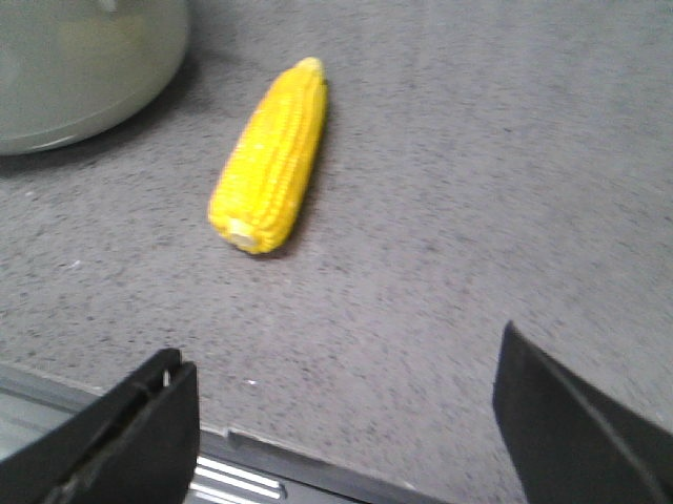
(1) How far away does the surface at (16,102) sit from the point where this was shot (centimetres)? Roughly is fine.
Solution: 32
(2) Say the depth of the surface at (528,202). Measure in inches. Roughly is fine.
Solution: 14
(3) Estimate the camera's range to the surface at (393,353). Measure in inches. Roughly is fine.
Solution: 12
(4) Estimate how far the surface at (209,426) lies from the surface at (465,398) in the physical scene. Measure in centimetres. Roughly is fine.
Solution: 14
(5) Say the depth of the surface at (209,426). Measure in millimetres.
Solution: 273
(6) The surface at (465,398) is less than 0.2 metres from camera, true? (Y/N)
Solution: N
